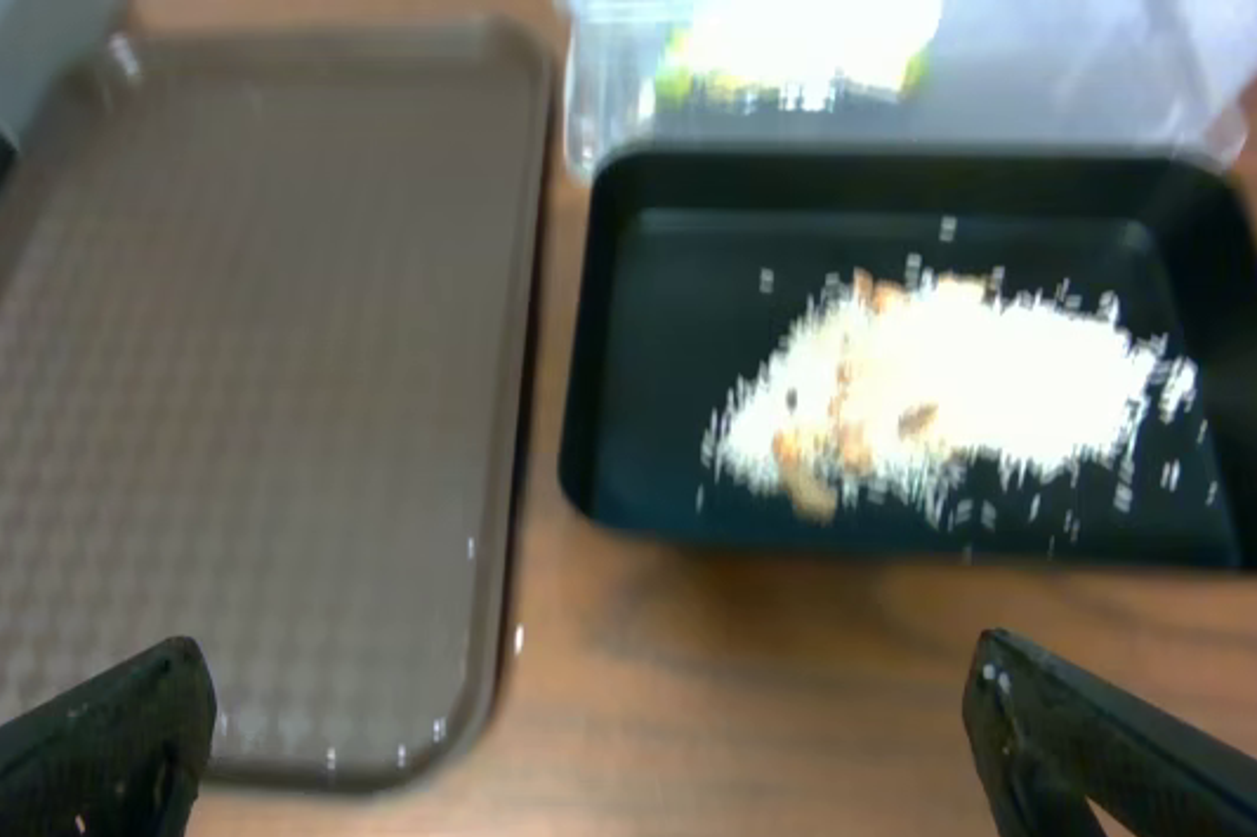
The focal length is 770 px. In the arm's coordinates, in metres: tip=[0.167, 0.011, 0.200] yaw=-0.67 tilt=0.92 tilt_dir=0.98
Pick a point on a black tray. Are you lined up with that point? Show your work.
Black tray: pixel (1128, 225)
Going straight down, the gripper lands at: (632, 784)
Error right in the image ≈ 0.235 m
Error up in the image ≈ 0.231 m
Image right, in the arm's axes = (cos(yaw), sin(yaw)) = (cos(-0.67), sin(-0.67)) = (0.784, -0.621)
Image up, in the arm's axes = (-sin(yaw), cos(yaw)) = (0.621, 0.784)
Move = error right × image right + error up × image up = 0.235 × (0.784, -0.621) + 0.231 × (0.621, 0.784) = (0.328, 0.035) m
Target = tip + move = (0.167, 0.011) + (0.328, 0.035) = (0.495, 0.046) m
Distance to move = √(0.328² + 0.035²) = 0.330 m
Lined up (within 0.02 m)? 0.330 ≥ 0.02, so no
